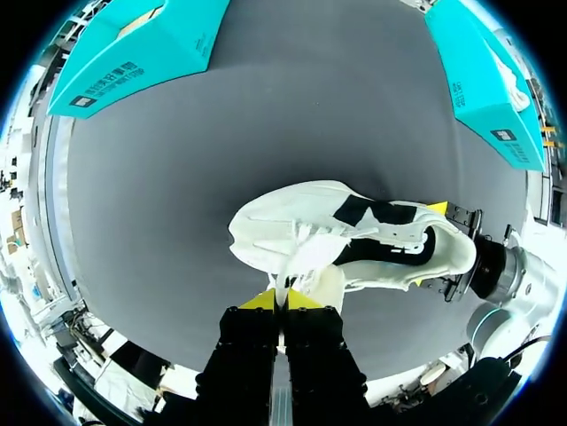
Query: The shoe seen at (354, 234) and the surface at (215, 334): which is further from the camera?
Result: The surface at (215, 334) is the farther one.
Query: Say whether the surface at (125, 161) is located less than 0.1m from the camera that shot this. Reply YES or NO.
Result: NO
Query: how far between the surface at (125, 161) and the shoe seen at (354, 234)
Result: About 0.358m.
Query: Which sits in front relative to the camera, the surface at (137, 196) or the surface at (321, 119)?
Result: Should be the surface at (321, 119).
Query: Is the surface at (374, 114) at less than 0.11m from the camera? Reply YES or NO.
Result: NO
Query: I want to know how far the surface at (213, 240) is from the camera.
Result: The surface at (213, 240) sits about 0.248m away.
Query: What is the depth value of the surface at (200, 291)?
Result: That's 0.270m.
